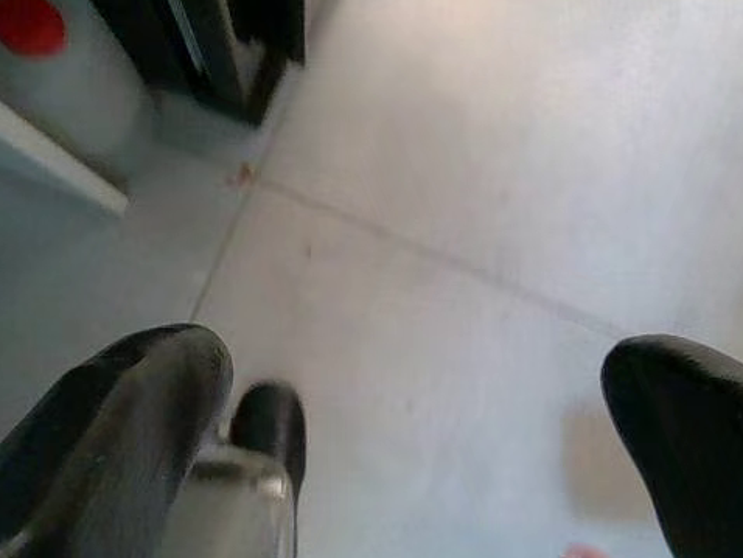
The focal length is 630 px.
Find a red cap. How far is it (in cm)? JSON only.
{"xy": [34, 39], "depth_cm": 40.0}
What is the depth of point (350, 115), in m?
0.643
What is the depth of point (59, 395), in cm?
7.0
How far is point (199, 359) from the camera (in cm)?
9.6
